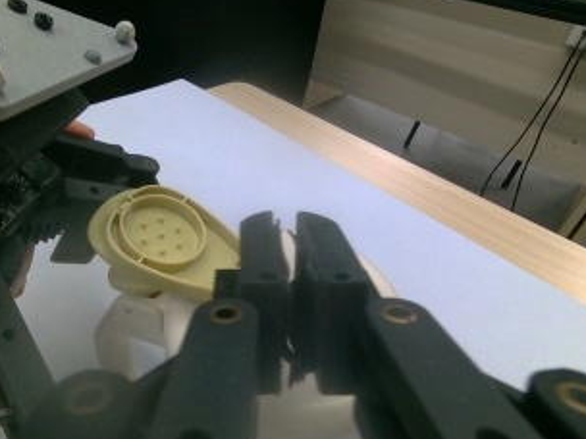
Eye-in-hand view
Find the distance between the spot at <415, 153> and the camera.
1840 mm
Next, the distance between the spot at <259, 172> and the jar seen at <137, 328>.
261 mm
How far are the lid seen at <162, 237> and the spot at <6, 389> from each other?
57 mm
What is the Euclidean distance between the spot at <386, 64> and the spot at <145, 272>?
1521 mm
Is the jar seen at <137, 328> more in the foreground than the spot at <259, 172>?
yes
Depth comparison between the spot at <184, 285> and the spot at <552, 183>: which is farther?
the spot at <552, 183>
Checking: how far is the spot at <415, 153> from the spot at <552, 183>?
521 mm
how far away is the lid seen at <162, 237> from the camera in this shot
125 mm
